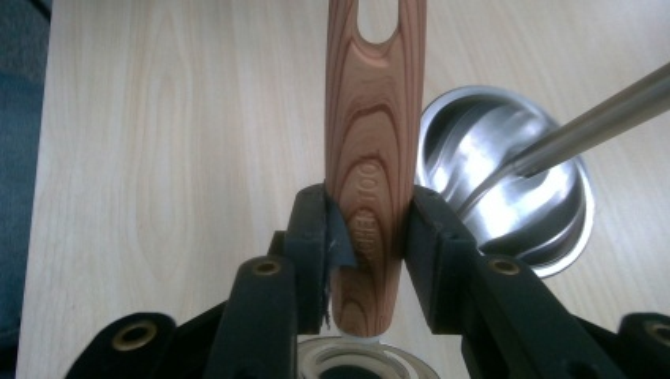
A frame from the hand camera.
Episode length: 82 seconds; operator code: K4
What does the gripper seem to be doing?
It is gripping a brown handle with its two jaws over a table.
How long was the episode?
82 seconds
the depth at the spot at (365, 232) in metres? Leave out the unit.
0.088
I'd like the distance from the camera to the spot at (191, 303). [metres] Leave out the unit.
0.183
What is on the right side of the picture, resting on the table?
A shiny round metal vessel with a rod
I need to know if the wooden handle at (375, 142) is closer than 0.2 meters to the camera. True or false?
true
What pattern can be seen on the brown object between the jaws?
Wavy wood grain
